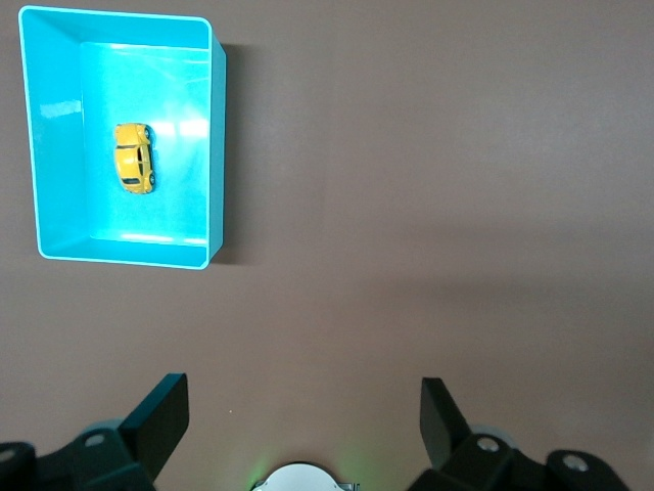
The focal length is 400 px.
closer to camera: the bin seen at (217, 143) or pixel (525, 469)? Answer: pixel (525, 469)
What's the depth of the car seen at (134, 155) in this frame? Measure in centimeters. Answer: roughly 58.7 cm
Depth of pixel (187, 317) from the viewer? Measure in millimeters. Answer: roughly 671 mm
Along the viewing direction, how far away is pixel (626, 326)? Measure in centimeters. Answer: roughly 66.1 cm
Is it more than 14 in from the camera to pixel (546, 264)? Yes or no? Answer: yes
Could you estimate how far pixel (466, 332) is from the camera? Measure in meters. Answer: roughly 0.668 m
